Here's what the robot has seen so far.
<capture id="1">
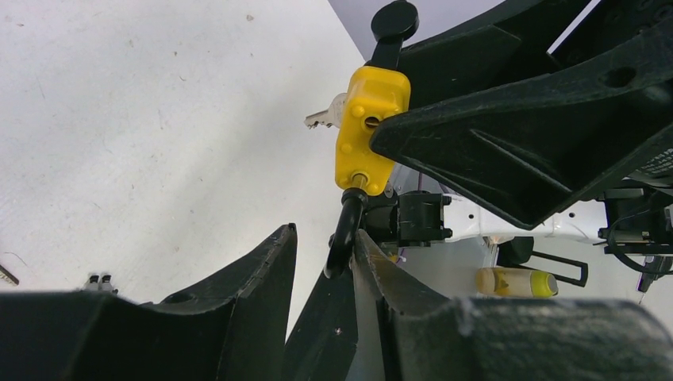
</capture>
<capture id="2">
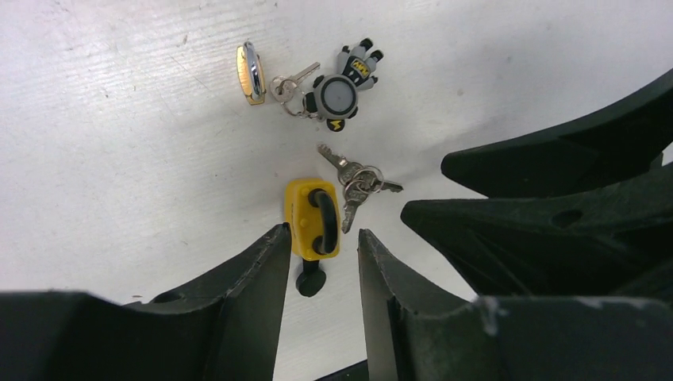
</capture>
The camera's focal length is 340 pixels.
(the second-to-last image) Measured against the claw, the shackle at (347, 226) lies right.
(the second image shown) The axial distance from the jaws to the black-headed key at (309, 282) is 2.3 cm.
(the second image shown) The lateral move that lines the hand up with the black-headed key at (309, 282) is 1.3 cm to the left.
